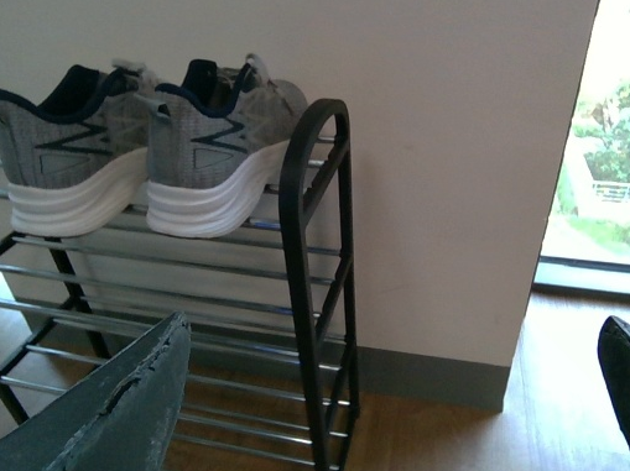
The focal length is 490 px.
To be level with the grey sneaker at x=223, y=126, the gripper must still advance 28.6 centimeters.
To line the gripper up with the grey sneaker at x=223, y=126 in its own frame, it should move 10.9 centimeters left and 5.9 centimeters down.
